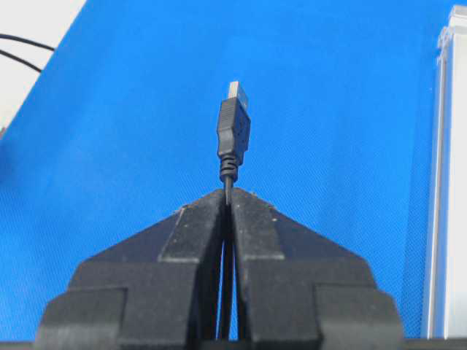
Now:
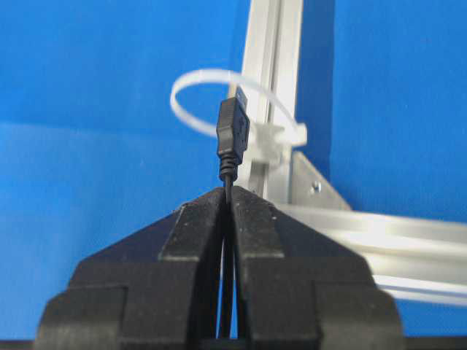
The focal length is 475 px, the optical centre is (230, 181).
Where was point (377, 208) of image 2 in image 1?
out of view
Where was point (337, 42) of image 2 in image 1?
out of view
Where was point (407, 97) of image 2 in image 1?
out of view
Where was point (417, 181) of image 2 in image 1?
out of view
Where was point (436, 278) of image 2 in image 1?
out of view
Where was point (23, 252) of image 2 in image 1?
out of view
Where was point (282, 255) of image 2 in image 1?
on the gripper
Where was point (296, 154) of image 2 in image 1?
out of view
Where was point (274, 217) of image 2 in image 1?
on the gripper
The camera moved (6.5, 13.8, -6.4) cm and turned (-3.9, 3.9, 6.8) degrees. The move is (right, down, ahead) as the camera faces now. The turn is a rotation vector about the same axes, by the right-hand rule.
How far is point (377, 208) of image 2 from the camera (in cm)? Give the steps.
Same point in image 1: out of view, so can't triangulate
Depth: about 24.0 cm
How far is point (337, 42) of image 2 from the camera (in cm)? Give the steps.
Same point in image 1: out of view, so can't triangulate
Depth: about 28.9 cm
